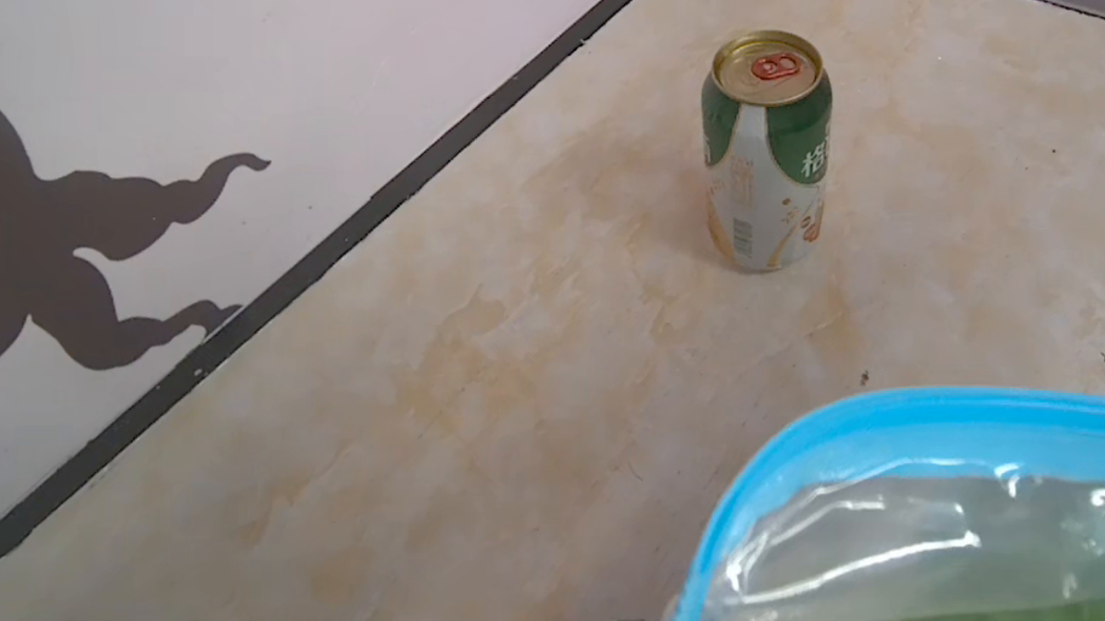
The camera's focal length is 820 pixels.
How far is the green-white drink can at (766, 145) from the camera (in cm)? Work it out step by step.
Actual size ≈ 12.0 cm
Edges: (766, 30), (766, 269)
Size in pixels = 269 − 30 = 239 px
Distance from the camera = focal length × actual size / size in pixels = 820 × 12.0 / 239 = 41.2 cm
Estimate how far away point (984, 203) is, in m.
0.480
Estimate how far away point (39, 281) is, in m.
0.409
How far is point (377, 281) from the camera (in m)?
0.479
